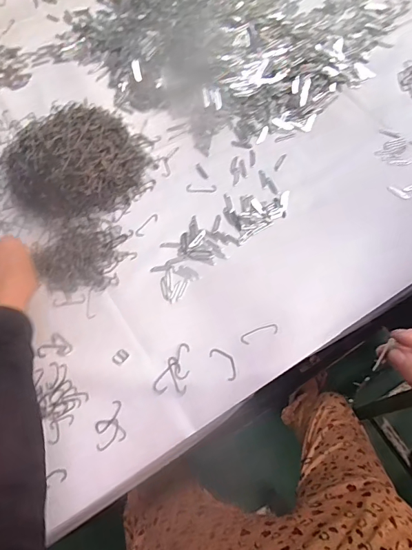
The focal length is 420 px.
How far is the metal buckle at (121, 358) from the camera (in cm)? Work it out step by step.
Opposite edges: (126, 350), (114, 364)
Physical span ≈ 2.3 cm
Span in the image = √((126 − 114)² + (364 − 350)²) = 18 px
Distance = focal length × physical span / span in the image = 420 × 2.3 / 18 = 53.7 cm
